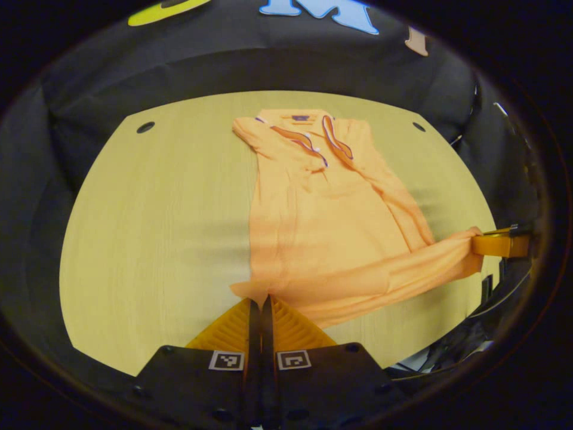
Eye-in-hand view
Let me know the depth of the point at x=190, y=194.
=> approximately 255 mm
The pale wooden table located at x=159, y=227 and the point at x=141, y=157: which is further from the camera?
=> the point at x=141, y=157
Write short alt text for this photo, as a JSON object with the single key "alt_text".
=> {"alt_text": "An orange collared garment lies on a pale wooden table while grippers hold its lower edge."}
What is the distance between the camera and the point at x=162, y=243?
=> approximately 213 mm
What's the distance from my viewpoint to the point at x=381, y=104?
=> approximately 489 mm
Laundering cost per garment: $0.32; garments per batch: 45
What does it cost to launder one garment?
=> Laundering one garment costs $0.32.
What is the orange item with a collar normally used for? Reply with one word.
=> Wearing
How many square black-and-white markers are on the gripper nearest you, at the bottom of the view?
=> Two markers
